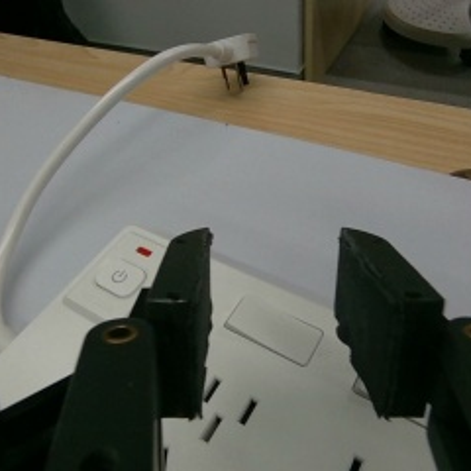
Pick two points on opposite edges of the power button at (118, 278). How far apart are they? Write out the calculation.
Physical size ≈ 1.2 cm
Opposite edges: (112, 293), (126, 263)
Apparent size = √((126 - 112)² + (293 - 263)²) = 33 px
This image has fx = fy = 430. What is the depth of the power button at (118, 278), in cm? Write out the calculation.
Depth = focal length × physical size / apparent size = 430 × 1.2 / 33 = 15.6 cm
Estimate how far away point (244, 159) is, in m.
0.23
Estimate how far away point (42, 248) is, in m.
0.21
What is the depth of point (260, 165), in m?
0.23
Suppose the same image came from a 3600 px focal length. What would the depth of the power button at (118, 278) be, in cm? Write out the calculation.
Depth = focal length × physical size / apparent size = 3600 × 1.2 / 33 = 130.9 cm
